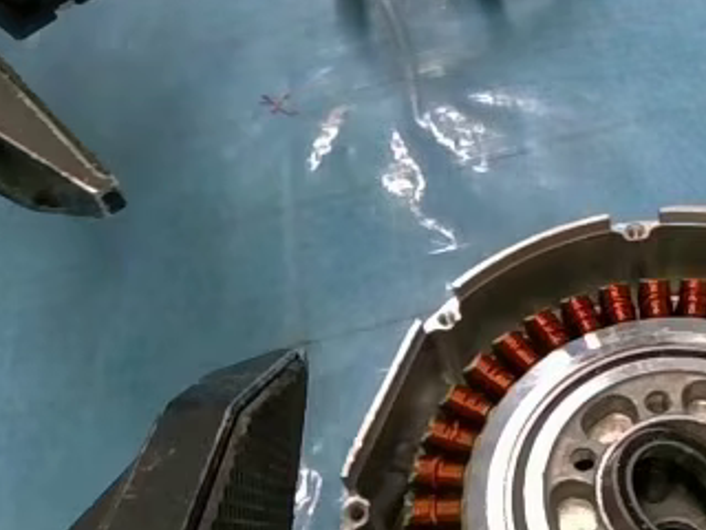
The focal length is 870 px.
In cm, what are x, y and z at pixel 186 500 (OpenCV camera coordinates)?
(-1.3, 1.9, 7.1)

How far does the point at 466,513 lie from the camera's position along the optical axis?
0.391ft

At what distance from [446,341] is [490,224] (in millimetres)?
63

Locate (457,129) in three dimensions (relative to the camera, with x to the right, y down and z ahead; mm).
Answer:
(26, -33, 211)

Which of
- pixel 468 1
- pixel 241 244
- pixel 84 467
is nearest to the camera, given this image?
pixel 84 467

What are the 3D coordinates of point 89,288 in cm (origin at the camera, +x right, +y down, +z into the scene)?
(-6.1, 0.6, 20.9)

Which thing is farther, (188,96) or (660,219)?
(188,96)

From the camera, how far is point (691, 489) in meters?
0.118

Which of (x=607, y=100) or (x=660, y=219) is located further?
(x=607, y=100)

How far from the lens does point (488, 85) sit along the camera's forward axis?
0.219m

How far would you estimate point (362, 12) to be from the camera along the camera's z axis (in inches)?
9.82

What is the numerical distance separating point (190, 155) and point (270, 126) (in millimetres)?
22

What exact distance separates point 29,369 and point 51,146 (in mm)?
91

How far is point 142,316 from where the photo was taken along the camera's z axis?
19.9 cm

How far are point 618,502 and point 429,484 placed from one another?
2.7 cm

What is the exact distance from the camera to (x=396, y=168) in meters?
0.208

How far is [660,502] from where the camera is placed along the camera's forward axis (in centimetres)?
11.8

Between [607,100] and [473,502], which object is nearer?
[473,502]

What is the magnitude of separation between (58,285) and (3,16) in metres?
0.064

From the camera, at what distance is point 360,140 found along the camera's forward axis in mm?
217

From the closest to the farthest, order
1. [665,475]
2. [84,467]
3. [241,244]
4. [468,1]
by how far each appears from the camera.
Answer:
[665,475] < [84,467] < [241,244] < [468,1]

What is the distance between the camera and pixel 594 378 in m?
0.125

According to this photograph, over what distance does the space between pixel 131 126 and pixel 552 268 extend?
145mm
